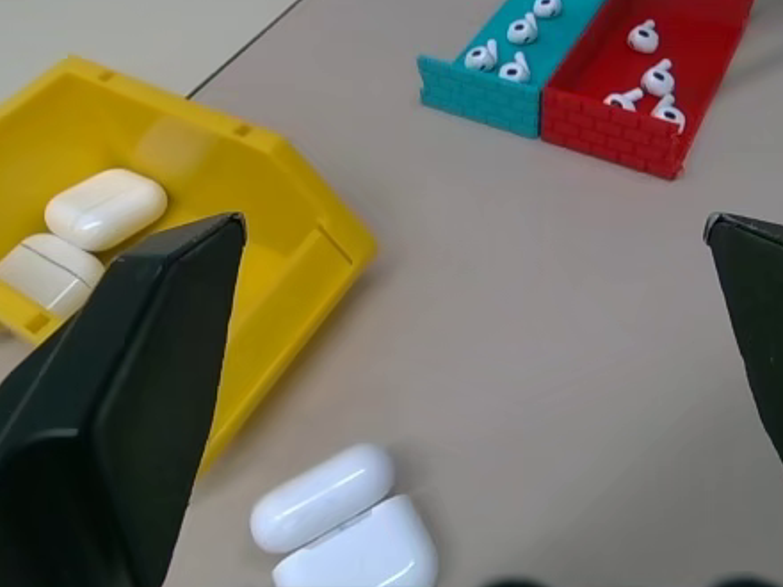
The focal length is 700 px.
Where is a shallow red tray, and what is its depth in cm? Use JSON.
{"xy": [696, 6], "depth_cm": 40.5}
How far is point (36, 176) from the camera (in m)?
0.31
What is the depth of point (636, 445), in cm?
24.6
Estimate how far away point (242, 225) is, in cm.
10.4
